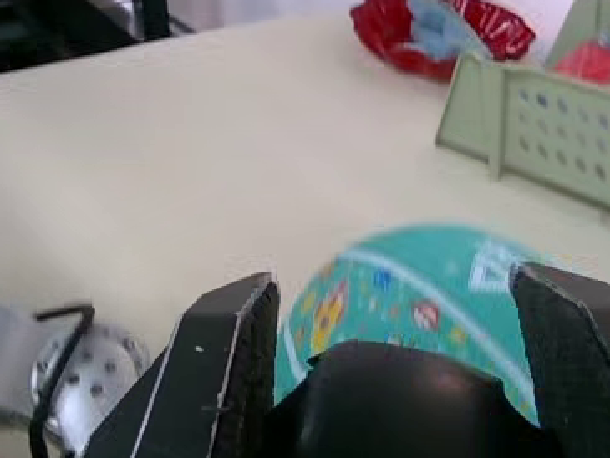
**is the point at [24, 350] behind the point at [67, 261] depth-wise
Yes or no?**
no

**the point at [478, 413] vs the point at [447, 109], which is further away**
the point at [447, 109]

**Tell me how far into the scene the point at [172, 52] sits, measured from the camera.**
831 millimeters

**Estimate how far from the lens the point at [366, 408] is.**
75 millimeters

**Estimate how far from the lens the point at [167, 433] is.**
62 millimeters

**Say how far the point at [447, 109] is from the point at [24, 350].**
451 millimeters

